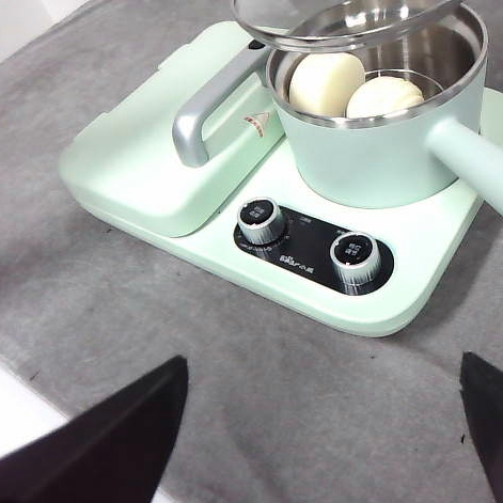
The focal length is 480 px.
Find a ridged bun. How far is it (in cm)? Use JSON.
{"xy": [384, 96], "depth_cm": 34.6}
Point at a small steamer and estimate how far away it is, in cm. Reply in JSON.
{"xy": [379, 150], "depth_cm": 32.1}
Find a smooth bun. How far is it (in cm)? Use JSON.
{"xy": [326, 84], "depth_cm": 36.5}
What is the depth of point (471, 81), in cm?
31.1
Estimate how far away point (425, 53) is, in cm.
37.1
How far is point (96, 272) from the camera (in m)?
0.46
